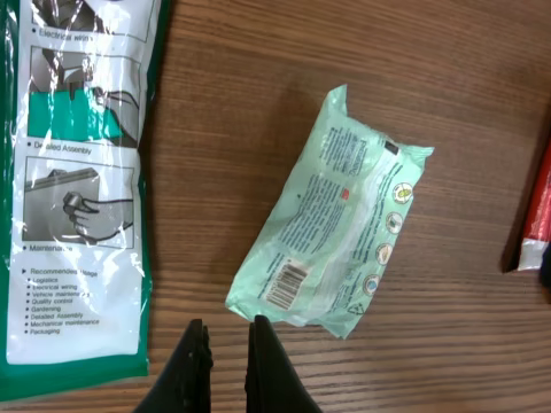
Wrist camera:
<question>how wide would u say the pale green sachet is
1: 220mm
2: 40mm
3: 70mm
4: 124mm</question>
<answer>3</answer>
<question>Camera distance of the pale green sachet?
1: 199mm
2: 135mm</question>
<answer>1</answer>
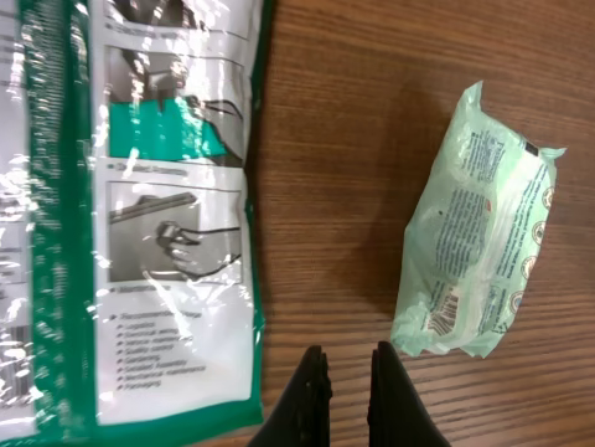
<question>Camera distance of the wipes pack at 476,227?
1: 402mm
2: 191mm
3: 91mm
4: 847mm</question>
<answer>2</answer>
